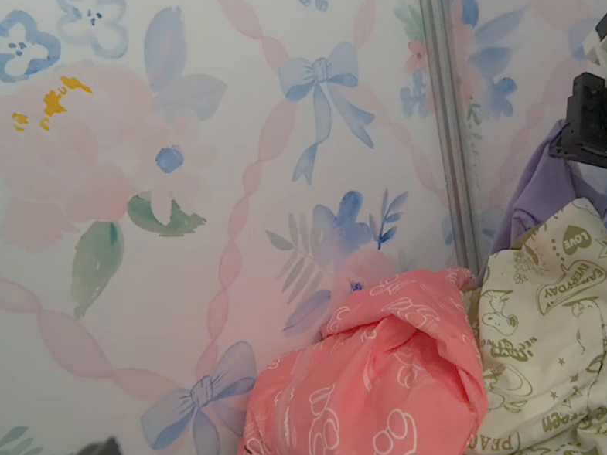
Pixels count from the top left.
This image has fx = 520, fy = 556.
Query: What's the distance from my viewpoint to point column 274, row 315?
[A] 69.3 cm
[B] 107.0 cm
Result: A
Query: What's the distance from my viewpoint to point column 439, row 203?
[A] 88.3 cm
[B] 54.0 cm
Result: A
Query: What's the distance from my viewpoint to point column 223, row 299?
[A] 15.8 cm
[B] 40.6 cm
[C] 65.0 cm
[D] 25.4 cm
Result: C
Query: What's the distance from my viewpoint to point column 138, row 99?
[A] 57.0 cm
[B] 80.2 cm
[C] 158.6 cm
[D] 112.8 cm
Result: A
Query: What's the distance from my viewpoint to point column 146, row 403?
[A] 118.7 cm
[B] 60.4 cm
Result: B
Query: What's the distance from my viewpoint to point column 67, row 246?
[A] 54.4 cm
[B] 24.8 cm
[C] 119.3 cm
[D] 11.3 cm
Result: A
